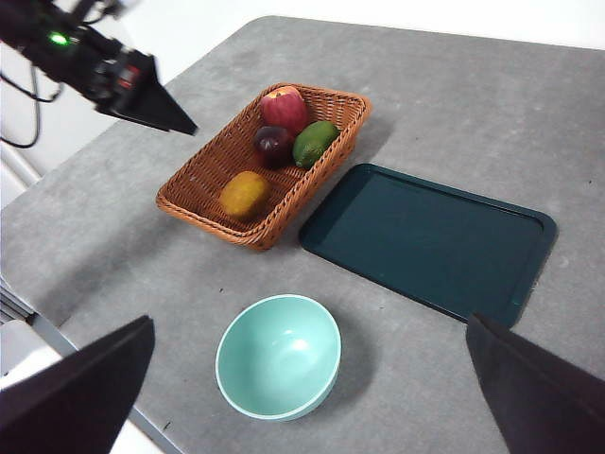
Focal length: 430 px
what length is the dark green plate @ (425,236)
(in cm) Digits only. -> 26.9
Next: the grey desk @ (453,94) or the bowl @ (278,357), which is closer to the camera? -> bowl
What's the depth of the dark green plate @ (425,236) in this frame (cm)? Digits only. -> 49.9
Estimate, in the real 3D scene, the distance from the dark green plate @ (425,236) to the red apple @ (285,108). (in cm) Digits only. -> 27.8
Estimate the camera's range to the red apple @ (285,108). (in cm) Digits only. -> 61.8
